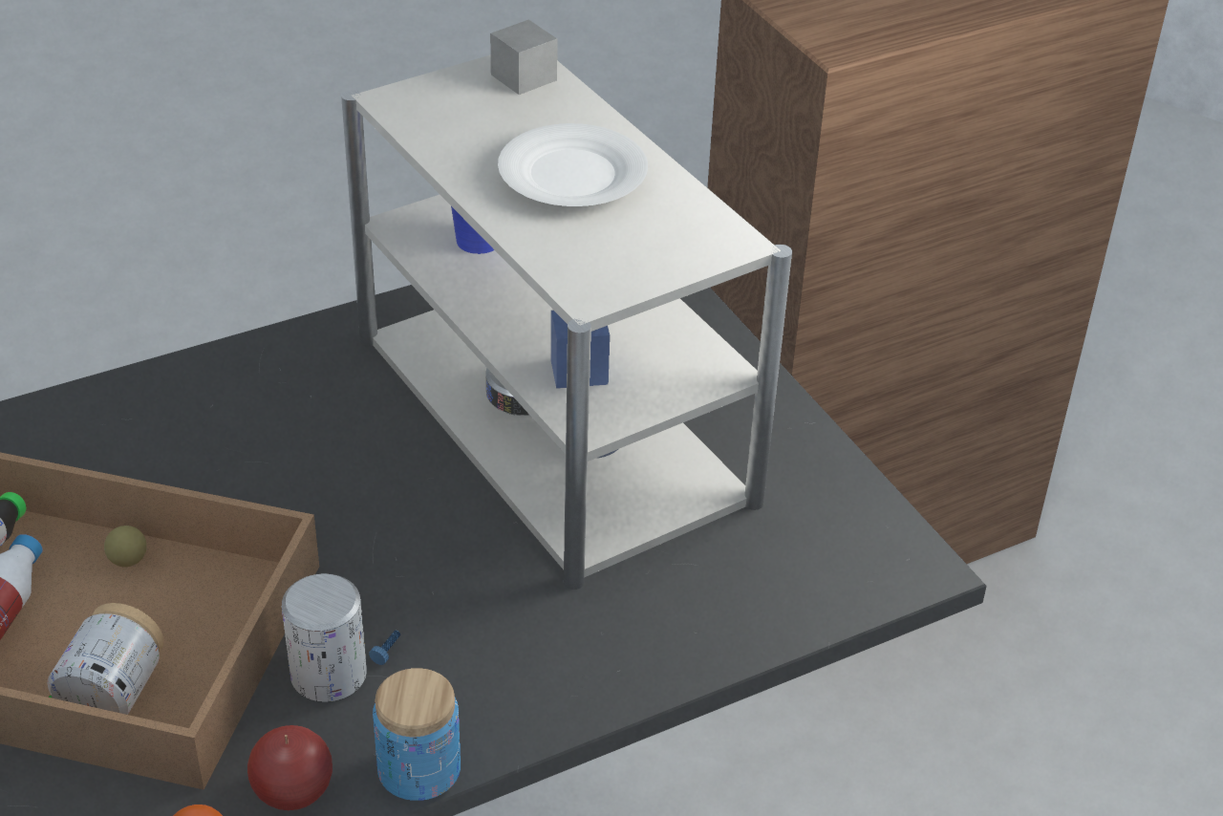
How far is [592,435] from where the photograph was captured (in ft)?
6.06

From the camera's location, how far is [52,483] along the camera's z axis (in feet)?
6.40

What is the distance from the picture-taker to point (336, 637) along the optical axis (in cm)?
174.6

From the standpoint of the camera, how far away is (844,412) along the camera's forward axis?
2713 mm

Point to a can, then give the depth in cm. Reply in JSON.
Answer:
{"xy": [324, 637], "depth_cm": 174.0}

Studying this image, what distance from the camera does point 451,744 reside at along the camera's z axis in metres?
1.69

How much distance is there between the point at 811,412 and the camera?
2154 mm

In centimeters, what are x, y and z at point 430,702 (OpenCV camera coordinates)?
(-16.3, 26.5, 167.1)

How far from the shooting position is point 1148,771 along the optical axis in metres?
2.80

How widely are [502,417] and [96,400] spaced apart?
46.9 cm

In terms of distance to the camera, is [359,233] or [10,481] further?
[359,233]

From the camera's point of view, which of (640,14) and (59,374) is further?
(640,14)

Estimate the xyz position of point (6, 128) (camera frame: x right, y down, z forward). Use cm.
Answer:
(-132.4, -61.1, 406.3)

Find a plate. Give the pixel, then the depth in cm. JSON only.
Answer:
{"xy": [572, 164], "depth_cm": 191.1}

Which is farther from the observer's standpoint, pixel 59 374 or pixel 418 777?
pixel 59 374

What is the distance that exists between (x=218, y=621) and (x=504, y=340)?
412 millimetres

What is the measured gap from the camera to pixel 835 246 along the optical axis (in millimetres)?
2487

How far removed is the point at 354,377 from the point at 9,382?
4.844 feet

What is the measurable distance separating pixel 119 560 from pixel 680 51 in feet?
9.08
